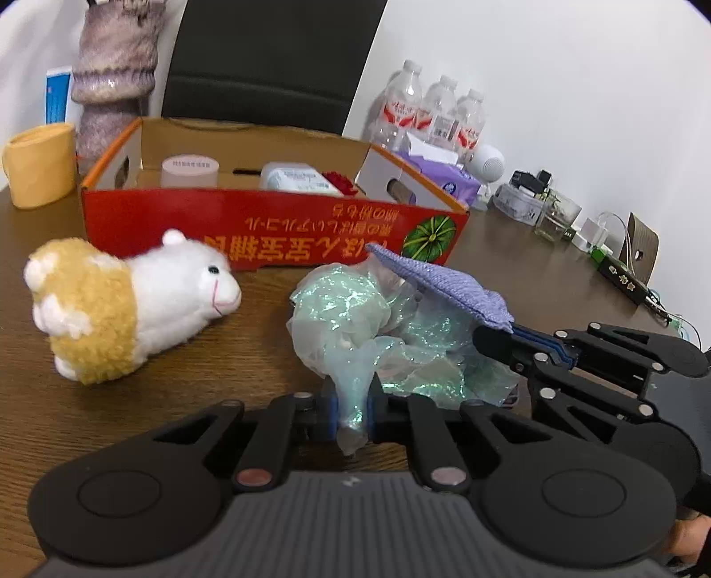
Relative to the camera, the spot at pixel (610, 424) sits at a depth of 9.5cm.
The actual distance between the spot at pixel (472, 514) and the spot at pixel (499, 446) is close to 2.3cm.
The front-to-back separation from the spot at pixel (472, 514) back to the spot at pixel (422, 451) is 2.1cm.
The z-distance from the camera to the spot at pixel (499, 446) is 6.6cm.
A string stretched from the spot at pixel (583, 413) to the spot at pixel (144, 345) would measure 20.1cm.
